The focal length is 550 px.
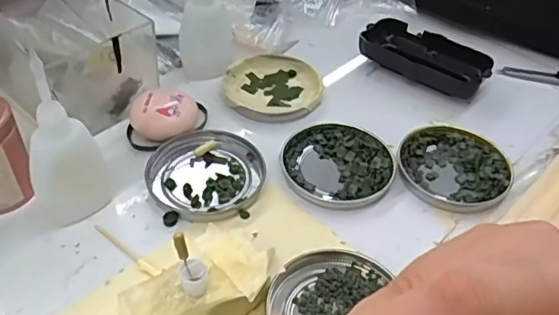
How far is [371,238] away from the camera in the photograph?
1.162ft

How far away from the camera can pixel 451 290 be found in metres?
0.126

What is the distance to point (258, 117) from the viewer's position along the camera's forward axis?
430 mm

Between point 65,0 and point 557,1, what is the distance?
1.416 feet

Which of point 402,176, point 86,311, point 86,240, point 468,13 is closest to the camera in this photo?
point 86,311

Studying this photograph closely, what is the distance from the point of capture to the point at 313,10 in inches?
21.25

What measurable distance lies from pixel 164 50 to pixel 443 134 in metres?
0.246

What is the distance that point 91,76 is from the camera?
38.5 cm

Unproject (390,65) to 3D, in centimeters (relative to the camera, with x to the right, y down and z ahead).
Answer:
(9.5, -7.9, 47.3)

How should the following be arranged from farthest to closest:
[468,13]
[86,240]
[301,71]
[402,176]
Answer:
[468,13], [301,71], [402,176], [86,240]

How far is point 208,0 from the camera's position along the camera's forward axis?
43.1 cm

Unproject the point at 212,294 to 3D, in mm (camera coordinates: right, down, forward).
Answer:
(-34, 70, 280)

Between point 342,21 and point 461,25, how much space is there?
12.0 centimetres

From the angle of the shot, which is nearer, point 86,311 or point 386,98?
point 86,311

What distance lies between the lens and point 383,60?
18.57 inches

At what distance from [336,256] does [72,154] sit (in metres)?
0.168

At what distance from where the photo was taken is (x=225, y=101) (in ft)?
1.432

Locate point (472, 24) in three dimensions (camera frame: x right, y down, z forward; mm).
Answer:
(188, -129, 537)

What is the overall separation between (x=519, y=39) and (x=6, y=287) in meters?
0.478

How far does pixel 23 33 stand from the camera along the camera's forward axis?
400mm

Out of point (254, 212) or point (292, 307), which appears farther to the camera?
point (254, 212)

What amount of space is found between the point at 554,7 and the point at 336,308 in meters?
0.353

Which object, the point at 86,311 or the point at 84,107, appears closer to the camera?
the point at 86,311
